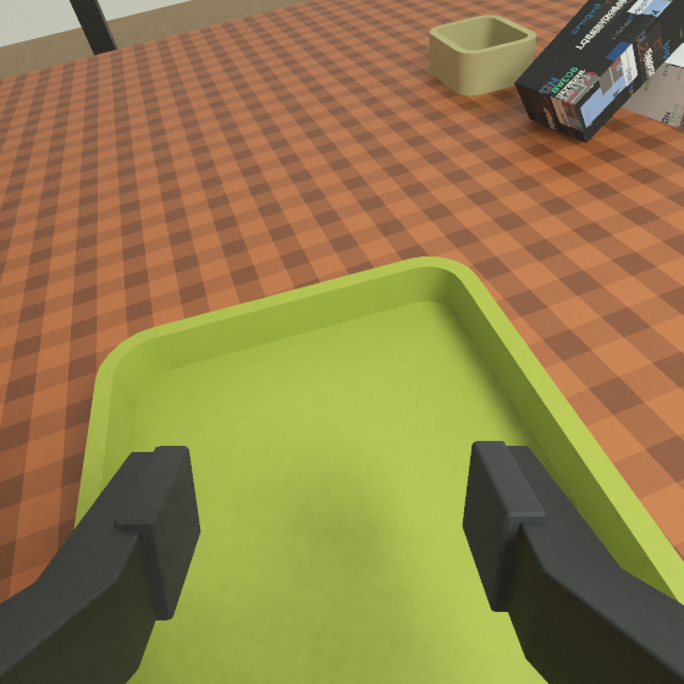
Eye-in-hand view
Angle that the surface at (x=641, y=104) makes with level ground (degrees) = 90
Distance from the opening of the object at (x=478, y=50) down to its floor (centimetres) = 2.5
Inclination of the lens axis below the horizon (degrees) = 46
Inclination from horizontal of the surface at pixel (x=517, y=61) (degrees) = 90
